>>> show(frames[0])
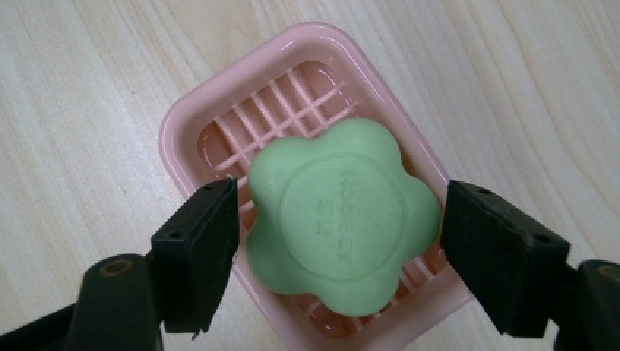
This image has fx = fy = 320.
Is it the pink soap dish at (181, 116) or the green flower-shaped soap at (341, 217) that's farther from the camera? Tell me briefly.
I'd go with the pink soap dish.
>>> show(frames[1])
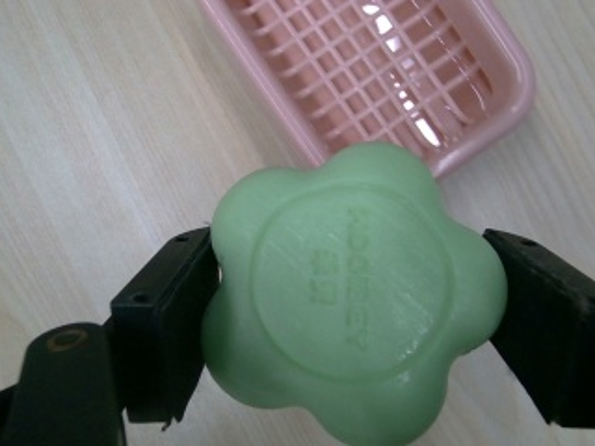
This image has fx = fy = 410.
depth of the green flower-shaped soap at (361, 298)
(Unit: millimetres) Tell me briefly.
Maybe 70 mm.
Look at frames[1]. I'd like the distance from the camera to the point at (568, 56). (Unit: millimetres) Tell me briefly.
The camera is 170 mm from the point at (568, 56).
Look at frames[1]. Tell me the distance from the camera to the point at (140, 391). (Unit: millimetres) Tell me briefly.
Around 69 mm.
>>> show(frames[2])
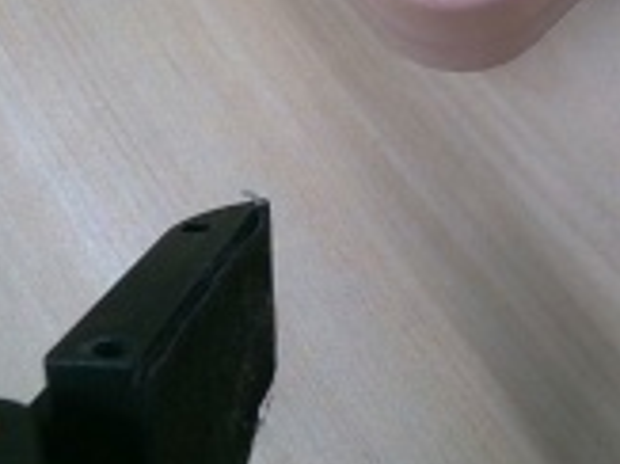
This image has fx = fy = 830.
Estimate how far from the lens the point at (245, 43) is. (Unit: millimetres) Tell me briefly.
Roughly 171 mm.
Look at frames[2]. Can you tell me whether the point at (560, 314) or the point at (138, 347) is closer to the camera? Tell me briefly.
Going with the point at (138, 347).
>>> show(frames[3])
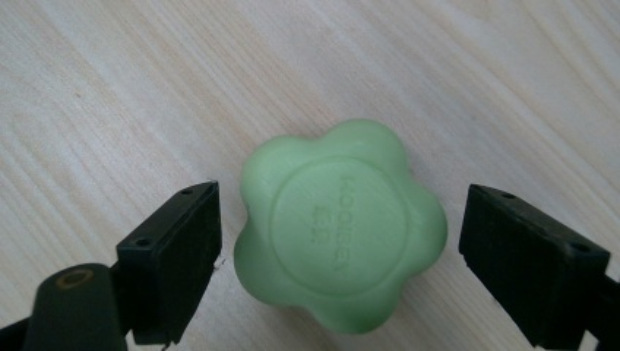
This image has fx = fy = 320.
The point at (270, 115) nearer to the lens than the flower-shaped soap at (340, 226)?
no
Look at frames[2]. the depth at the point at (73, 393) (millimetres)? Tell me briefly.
I'd say 70 mm.
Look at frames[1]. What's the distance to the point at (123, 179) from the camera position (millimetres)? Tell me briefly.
The point at (123, 179) sits about 174 mm away.
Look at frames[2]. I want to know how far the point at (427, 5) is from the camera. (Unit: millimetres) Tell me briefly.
It's about 132 mm away.
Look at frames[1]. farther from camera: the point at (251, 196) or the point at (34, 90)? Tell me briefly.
That's the point at (34, 90).
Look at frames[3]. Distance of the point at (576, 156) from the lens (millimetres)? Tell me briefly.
Estimated at 127 mm.
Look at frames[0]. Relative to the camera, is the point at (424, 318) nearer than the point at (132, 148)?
yes
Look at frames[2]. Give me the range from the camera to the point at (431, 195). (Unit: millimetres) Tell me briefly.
162 mm, roughly.
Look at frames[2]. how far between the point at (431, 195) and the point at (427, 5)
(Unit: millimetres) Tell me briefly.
It comes to 42 mm.
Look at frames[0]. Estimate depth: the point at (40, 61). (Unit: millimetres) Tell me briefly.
The point at (40, 61) sits about 149 mm away.
